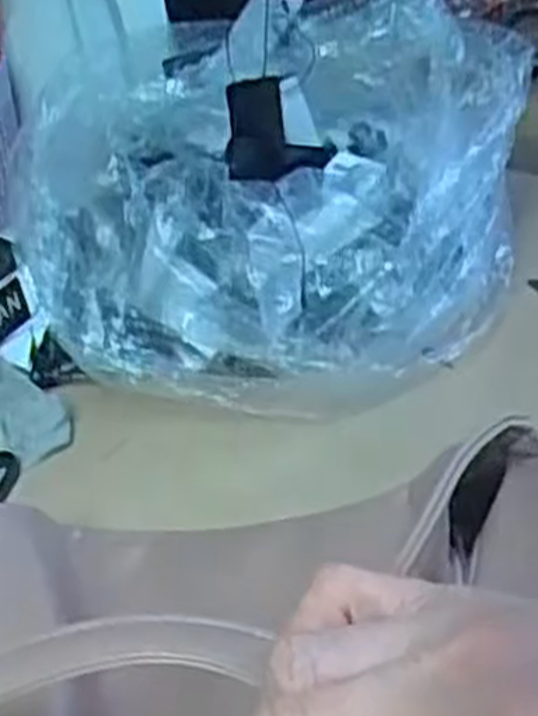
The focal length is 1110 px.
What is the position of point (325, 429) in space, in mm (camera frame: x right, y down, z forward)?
(27, 35, 531)

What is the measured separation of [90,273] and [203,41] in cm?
15.0

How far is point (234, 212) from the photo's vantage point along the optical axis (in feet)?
1.666

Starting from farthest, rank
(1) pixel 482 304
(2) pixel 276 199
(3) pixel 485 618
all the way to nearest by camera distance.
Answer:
(1) pixel 482 304
(2) pixel 276 199
(3) pixel 485 618

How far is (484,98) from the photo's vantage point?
600mm

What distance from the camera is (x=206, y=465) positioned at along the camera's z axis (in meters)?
0.526

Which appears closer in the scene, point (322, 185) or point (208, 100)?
point (322, 185)

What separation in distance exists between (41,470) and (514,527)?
9.47 inches

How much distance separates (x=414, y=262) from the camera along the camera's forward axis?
55.2cm

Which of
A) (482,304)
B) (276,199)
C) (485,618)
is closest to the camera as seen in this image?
(485,618)

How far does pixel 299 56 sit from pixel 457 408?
0.212 m

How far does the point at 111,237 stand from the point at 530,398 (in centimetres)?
22.2

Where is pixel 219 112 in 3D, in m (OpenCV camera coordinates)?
(-0.028, -0.136, 0.639)

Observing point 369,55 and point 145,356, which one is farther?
point 369,55

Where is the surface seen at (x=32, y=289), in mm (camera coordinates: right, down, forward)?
(-118, -34, 557)

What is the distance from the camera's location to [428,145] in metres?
0.605

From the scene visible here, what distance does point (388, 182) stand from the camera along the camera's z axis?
0.594 meters

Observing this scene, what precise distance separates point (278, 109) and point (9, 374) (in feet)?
0.674

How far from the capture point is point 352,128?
653 mm

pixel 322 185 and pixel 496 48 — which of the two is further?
pixel 496 48

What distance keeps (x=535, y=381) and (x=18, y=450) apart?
25.4 cm

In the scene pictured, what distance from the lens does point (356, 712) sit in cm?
22.9

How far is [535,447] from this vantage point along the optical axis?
0.371m
